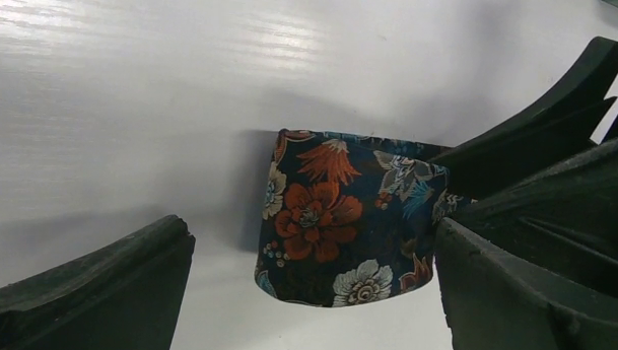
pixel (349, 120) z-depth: 22.6 cm
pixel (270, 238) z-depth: 16.3 cm
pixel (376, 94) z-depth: 23.5 cm
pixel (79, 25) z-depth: 14.4 cm
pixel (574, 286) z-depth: 8.6 cm
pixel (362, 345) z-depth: 27.0 cm
